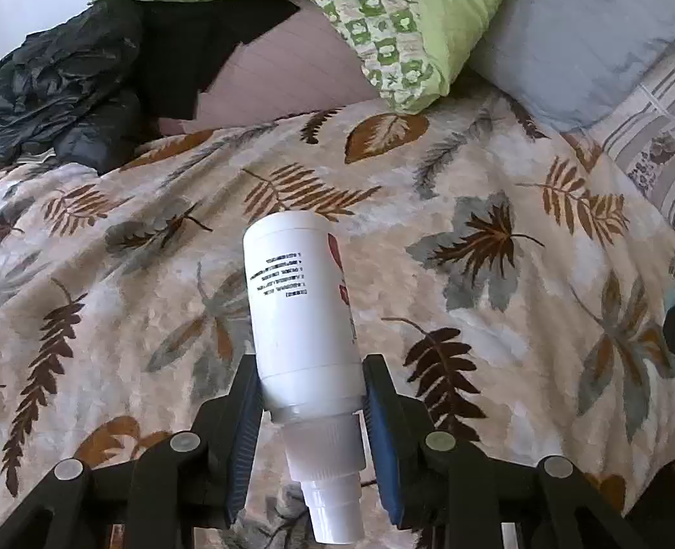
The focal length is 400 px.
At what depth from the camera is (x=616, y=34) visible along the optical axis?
0.391 meters

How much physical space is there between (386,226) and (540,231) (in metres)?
0.172

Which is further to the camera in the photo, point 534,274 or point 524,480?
point 534,274

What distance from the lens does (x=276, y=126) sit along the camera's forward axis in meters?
0.622

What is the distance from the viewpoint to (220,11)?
56.3cm

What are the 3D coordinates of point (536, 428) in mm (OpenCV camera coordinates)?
(144, 110, 242)

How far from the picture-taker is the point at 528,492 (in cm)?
6.7

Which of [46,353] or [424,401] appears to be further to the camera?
[46,353]

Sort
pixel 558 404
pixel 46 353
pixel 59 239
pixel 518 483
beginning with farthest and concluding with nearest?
pixel 59 239 → pixel 46 353 → pixel 558 404 → pixel 518 483

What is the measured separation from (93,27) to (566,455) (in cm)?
85.1

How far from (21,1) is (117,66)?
18.28 inches

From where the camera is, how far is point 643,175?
42.1cm

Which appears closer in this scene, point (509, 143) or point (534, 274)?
point (534, 274)

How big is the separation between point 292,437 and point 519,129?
59.0 cm

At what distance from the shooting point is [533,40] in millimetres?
486

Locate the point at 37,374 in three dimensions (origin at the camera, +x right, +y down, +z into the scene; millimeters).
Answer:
(-294, 102, 298)

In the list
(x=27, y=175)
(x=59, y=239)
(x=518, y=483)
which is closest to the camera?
(x=518, y=483)

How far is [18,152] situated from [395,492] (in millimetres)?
791

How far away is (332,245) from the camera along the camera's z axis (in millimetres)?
118

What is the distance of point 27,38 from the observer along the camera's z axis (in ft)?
1.746

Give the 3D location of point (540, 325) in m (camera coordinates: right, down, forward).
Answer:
(0.174, 0.044, 0.303)

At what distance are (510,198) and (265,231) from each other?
15.50 inches

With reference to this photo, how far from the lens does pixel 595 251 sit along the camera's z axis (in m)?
0.351
